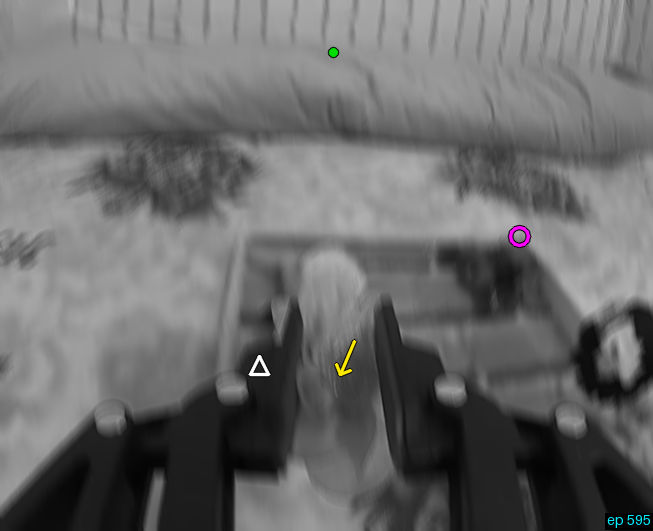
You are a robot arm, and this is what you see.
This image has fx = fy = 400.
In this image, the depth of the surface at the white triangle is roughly 9.2 cm.
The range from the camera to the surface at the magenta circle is 49.5 cm.
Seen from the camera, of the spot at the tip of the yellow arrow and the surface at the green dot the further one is the surface at the green dot.
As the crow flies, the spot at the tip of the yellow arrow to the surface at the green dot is 80.3 cm.
